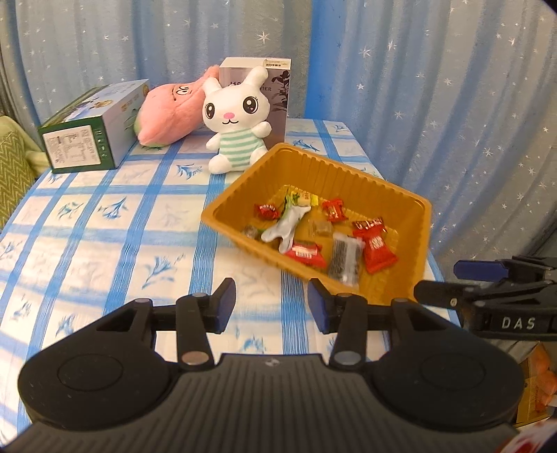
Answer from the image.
Query: How far from the camera would you say the white plush rabbit at 235,122 is?
Result: Around 41.4 centimetres.
Query: Between the white-and-green packet at 287,224 and pixel 420,94, which is at greater depth?
Result: Pixel 420,94.
Query: Note to self: check how much farther the tray at 422,209 is from the camera than pixel 192,300.
Result: Around 25.2 centimetres.
Query: Which of the blue-checked tablecloth at 104,244 and pixel 376,163 is at the front, depth-wise?
Result: The blue-checked tablecloth at 104,244.
Query: How far is pixel 264,273 located from the white-and-green packet at 287,224?
Result: Around 7.4 centimetres.
Query: How far is pixel 394,132 from me, looking through this camera?
Result: Around 66.7 centimetres.
Query: Give me the direct distance from the white plush rabbit at 235,122 to the tray at 422,209.
Result: Around 33.3 centimetres.
Query: In three-dimensional space, how far apart are pixel 355,217 and the blue-checked tablecloth at 104,244?
Result: Around 40.5 centimetres.
